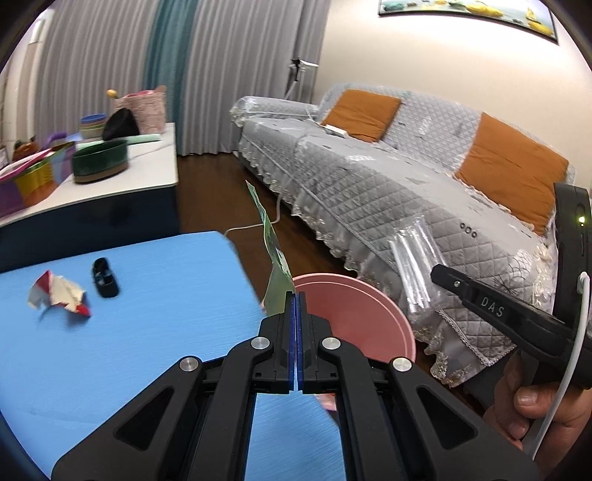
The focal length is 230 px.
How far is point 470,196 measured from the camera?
64.6 cm

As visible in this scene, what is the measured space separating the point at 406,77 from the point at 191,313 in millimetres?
1709

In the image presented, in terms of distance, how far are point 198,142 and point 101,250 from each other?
77.04 inches

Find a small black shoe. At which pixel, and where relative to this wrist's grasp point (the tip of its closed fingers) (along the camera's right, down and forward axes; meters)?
(105, 283), offset (-0.262, 0.023, 0.097)

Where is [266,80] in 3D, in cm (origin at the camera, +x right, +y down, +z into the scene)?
(-30.0, -160.1, 184.5)

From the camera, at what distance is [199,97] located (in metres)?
1.64

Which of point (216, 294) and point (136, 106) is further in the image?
point (136, 106)

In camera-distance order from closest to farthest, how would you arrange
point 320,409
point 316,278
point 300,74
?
point 320,409 → point 316,278 → point 300,74

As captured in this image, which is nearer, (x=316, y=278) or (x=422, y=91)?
(x=316, y=278)

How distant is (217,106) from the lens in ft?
5.76

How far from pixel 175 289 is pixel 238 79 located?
2.16 meters

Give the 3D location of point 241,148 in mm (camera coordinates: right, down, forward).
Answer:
(-406, -687, 1565)

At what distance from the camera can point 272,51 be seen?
166.7 cm

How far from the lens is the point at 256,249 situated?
91.3 centimetres

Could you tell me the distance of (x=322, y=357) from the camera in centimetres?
7.5

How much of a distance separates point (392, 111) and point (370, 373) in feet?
4.93

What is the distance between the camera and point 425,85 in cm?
100.8

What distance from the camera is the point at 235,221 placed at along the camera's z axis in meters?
1.07
